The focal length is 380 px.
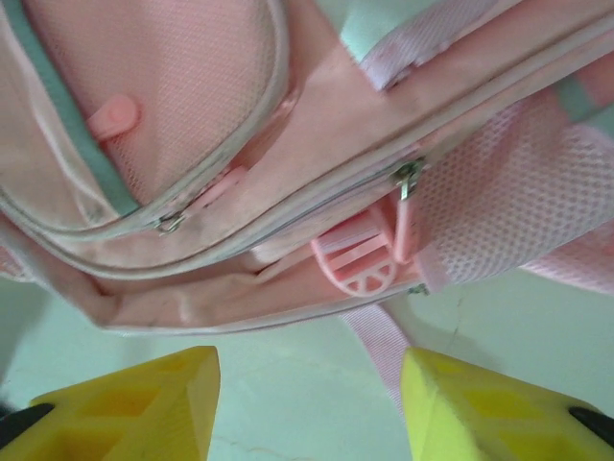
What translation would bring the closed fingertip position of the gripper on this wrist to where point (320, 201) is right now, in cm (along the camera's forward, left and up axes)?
(4.7, -0.5, 4.4)

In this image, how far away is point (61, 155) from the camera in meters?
0.15

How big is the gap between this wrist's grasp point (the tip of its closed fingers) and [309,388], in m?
0.16

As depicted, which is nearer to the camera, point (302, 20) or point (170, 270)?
point (302, 20)

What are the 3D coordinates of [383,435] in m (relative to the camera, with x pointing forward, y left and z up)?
(0.220, -0.047, -0.122)

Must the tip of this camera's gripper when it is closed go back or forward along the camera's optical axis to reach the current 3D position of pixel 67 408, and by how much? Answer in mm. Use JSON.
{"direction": "back", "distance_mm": 31}

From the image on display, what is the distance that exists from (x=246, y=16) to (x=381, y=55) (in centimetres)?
4.8

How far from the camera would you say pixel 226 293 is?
0.18 metres

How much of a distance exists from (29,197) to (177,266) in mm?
68

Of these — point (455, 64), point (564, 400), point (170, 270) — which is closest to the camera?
point (564, 400)

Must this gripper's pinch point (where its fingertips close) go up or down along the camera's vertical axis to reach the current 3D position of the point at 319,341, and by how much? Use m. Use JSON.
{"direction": "down", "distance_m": 0.035}

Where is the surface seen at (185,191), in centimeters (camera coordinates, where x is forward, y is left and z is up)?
(14.3, 4.5, 1.4)

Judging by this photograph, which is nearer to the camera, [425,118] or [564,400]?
[564,400]

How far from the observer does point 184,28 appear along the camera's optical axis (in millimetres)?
137

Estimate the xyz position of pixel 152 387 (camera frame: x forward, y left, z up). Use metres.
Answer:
(0.071, 0.029, -0.030)

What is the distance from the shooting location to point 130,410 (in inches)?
2.91

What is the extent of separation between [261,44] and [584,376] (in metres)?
0.21

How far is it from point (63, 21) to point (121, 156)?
0.06m

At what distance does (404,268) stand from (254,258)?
2.60 inches

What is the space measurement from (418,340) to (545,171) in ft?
0.40

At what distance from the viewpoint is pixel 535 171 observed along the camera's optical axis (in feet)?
0.41

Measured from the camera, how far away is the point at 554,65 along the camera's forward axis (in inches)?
4.27

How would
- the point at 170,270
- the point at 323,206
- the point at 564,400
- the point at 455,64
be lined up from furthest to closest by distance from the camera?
the point at 170,270
the point at 323,206
the point at 455,64
the point at 564,400

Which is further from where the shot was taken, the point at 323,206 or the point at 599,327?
the point at 599,327

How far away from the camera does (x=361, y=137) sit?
12.6 centimetres

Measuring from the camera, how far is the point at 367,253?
0.15m

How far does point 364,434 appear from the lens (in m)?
0.22
